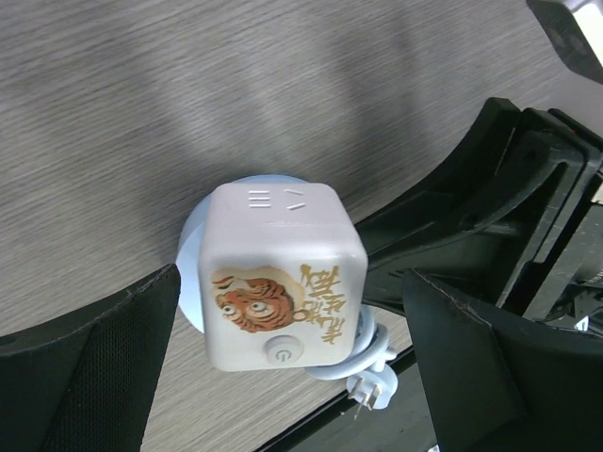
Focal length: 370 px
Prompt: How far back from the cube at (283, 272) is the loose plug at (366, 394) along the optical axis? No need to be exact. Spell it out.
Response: Thirteen centimetres

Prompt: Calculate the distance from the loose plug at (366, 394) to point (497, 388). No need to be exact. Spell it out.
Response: Eighteen centimetres

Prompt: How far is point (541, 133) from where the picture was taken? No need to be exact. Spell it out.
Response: Fourteen centimetres

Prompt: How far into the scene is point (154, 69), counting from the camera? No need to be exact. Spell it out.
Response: Eighteen centimetres

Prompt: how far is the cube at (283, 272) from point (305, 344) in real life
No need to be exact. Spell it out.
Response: Three centimetres

